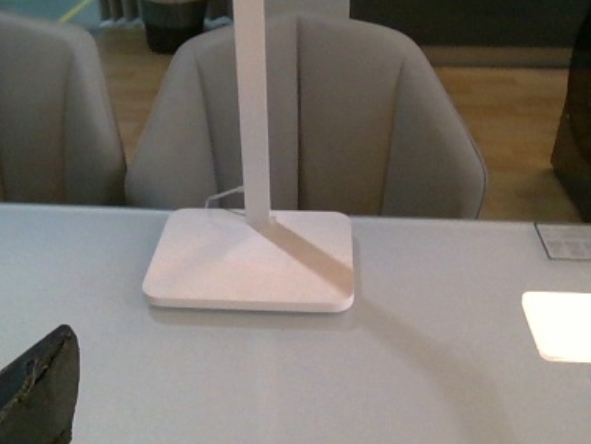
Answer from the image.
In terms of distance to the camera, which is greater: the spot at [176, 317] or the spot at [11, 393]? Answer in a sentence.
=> That's the spot at [176, 317].
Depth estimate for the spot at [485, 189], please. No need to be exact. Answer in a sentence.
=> It's about 87 cm away.
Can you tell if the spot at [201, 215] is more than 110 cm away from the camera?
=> No
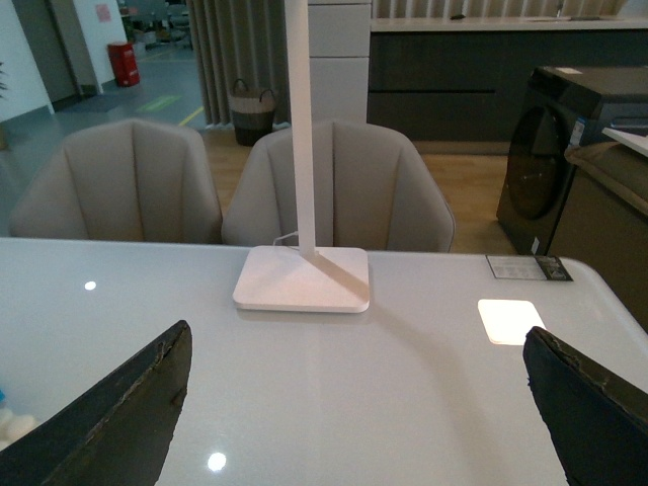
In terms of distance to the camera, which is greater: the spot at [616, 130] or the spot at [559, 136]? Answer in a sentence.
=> That's the spot at [559, 136].
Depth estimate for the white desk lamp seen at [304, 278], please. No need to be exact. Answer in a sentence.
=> It's about 68 cm away.
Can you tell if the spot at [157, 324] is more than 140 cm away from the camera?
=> No
